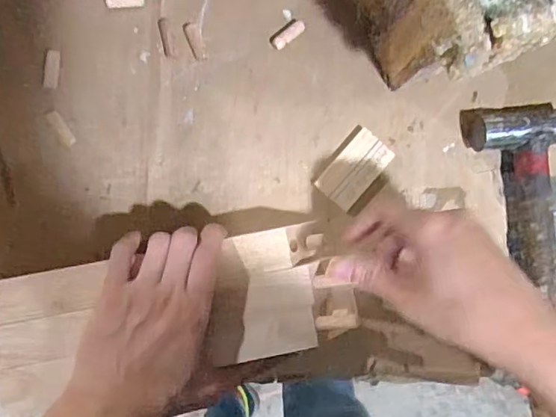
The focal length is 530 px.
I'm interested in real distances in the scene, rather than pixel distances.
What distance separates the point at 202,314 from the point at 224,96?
18.0 centimetres

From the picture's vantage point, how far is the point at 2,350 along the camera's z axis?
37.0 cm

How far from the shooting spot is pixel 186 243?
37.3 cm

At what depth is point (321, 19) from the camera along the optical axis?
0.443 metres

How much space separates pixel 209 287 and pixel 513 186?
278 millimetres

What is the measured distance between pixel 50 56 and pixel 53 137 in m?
0.066

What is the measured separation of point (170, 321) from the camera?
0.355 metres

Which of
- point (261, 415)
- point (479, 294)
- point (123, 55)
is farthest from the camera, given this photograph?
point (261, 415)

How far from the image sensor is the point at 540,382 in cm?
27.5

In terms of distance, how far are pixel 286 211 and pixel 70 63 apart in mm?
212

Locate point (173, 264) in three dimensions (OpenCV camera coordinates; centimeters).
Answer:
(-7.3, 3.9, 36.6)

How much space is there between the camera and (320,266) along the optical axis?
420 millimetres

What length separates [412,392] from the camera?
129.4 cm

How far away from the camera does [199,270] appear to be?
369 mm

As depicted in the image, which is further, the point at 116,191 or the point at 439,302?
the point at 116,191

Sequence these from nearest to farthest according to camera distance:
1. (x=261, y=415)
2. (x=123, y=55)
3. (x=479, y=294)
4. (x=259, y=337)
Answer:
1. (x=479, y=294)
2. (x=259, y=337)
3. (x=123, y=55)
4. (x=261, y=415)

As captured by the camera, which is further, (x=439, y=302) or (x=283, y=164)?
(x=283, y=164)

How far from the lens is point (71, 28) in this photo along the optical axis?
42.3cm

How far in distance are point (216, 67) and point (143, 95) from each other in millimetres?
64

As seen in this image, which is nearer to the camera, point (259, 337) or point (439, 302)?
point (439, 302)

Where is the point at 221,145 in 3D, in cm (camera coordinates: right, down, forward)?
(-4.6, -5.2, 43.3)

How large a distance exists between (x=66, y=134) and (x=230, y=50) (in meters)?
0.149

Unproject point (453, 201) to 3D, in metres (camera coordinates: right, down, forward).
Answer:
(0.151, -0.006, 0.453)
